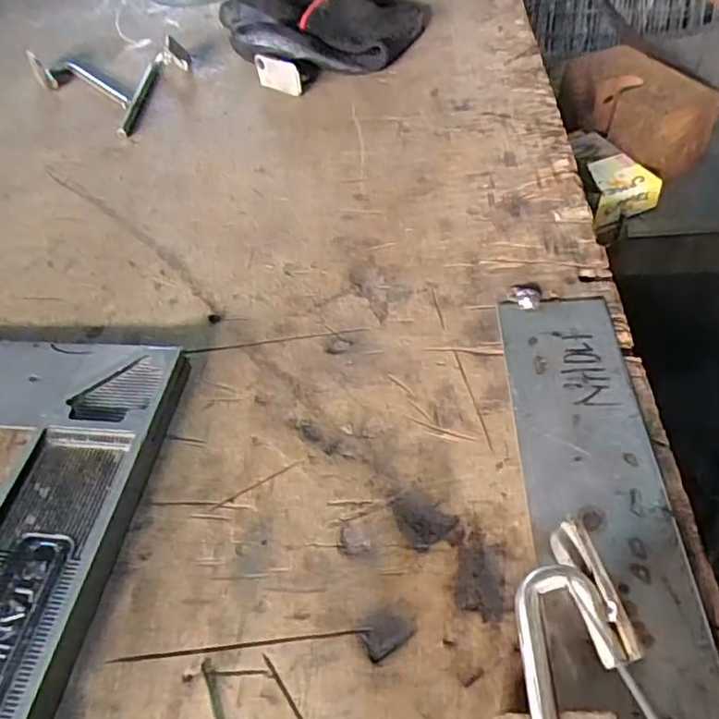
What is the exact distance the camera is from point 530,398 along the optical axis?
229 millimetres

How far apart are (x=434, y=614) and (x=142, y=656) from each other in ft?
0.293

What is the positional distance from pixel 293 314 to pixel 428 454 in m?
0.093

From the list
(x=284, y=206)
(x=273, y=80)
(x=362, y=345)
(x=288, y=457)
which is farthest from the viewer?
(x=273, y=80)

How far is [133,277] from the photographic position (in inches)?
11.68

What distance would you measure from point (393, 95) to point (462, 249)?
15.4cm

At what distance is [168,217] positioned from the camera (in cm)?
32.5

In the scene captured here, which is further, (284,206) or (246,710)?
(284,206)

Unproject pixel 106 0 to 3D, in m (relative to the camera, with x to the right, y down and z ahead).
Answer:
(-0.229, -0.325, 0.547)

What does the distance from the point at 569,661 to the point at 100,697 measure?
13.6 centimetres

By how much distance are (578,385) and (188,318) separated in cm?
17.0

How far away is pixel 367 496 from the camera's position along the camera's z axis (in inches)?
8.29

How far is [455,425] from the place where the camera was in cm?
22.6

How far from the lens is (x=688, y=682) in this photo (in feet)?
0.536

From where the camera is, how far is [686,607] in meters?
0.176

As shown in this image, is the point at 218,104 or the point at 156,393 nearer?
the point at 156,393

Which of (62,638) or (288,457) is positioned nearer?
(62,638)

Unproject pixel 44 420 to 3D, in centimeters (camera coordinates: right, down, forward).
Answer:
(-12.0, 2.3, 23.0)

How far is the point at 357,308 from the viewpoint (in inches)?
10.57

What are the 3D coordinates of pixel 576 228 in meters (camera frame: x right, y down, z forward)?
(0.103, -0.062, 0.288)

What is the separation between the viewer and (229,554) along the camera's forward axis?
7.94 inches

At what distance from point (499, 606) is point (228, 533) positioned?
0.092 metres

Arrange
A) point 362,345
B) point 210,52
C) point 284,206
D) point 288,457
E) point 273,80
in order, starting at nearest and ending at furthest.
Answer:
point 288,457 → point 362,345 → point 284,206 → point 273,80 → point 210,52
